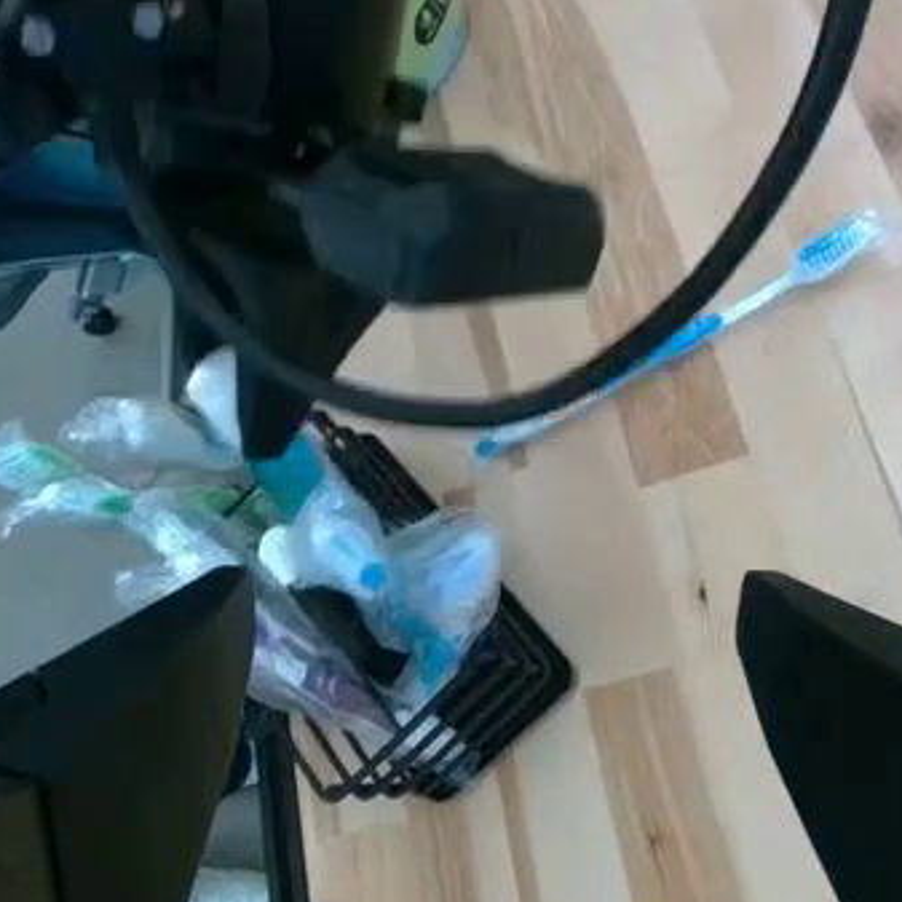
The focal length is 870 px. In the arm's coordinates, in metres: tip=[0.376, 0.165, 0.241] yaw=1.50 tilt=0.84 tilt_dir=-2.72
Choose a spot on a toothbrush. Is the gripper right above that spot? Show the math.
Toothbrush: pixel (852, 236)
Going straight down, the gripper lands at: (765, 722)
Gap right in the image: about 0.057 m
Gap up in the image: about 0.180 m
Image right, in the arm's axes = (cos(yaw), sin(yaw)) = (cos(1.50), sin(1.50)) = (0.071, 0.997)
Image up, in the arm's axes = (-sin(yaw), cos(yaw)) = (-0.997, 0.071)
Move = gap right * image right + gap up * image up = 0.057 * (0.071, 0.997) + 0.180 * (-0.997, 0.071) = (-0.175, 0.070) m
Target = tip + move = (0.376, 0.165) + (-0.175, 0.070) = (0.201, 0.235) m
Distance to move = sqrt((-0.175)^2 + 0.070^2) = 0.188 m
Lined up (within 0.02 m)? 0.188 >= 0.02, so no
